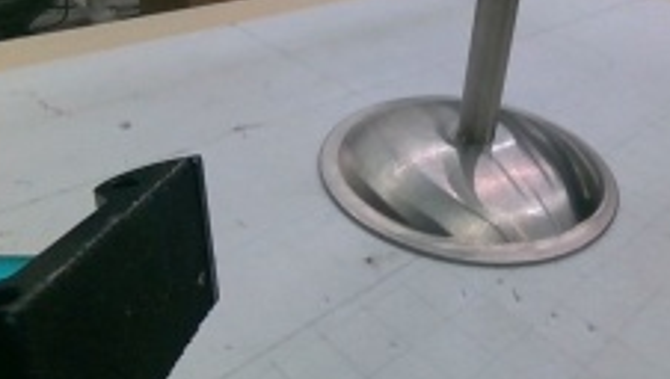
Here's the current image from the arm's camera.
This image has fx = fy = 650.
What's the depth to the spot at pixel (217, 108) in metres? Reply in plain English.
About 0.365 meters from the camera.
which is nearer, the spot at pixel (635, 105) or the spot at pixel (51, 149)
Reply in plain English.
It's the spot at pixel (51, 149).
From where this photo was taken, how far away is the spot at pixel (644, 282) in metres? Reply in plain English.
0.254 meters from the camera.
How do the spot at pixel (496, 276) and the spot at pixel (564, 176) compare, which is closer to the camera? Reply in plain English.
The spot at pixel (496, 276), it seems.
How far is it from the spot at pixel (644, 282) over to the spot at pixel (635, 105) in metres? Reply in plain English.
That's roughly 0.187 meters.
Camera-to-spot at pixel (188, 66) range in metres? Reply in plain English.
Maybe 0.406 meters.
